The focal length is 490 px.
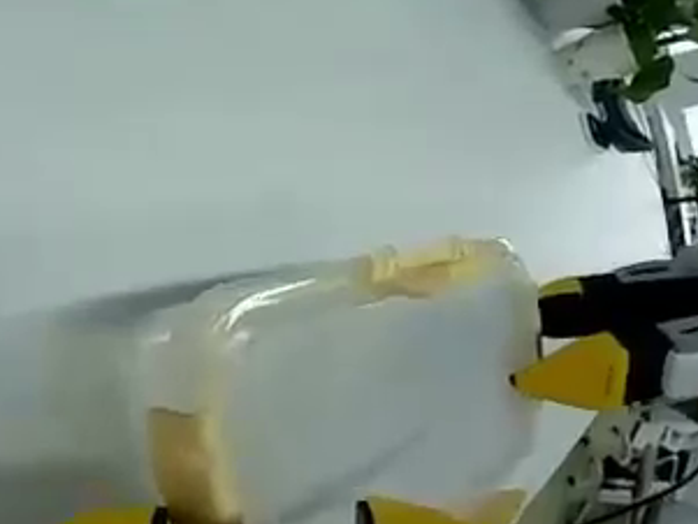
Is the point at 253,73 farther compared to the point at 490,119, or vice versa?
the point at 490,119

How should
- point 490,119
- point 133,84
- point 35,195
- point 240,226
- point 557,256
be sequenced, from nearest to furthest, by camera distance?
point 35,195 → point 133,84 → point 240,226 → point 490,119 → point 557,256

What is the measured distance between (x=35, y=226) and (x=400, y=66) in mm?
236

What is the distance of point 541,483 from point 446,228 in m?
0.271

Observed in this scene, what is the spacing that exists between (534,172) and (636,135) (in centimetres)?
35.9

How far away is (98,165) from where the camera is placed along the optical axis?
154 mm

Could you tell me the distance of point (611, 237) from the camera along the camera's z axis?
0.629 m

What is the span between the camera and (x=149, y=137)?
169 millimetres

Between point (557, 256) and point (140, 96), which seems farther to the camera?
point (557, 256)

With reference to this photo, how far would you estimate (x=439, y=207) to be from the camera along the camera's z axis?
303 mm

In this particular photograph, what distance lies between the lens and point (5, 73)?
130 mm

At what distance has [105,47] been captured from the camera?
15.8 cm

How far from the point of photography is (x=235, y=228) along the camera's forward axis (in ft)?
0.633

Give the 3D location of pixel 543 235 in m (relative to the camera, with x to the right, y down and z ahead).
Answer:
(0.182, -0.025, 0.433)

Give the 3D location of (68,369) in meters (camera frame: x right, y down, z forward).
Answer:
(-0.091, 0.035, 0.139)

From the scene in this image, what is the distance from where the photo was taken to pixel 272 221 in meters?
0.207

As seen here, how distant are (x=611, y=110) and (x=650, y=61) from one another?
126 millimetres

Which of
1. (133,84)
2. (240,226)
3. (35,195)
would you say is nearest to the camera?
(35,195)

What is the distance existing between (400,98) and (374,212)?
0.082 metres

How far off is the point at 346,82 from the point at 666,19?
1.633 feet

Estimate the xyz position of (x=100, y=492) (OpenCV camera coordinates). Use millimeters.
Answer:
(-83, 79, 139)

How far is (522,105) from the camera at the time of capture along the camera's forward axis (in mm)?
439

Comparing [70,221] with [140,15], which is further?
[140,15]
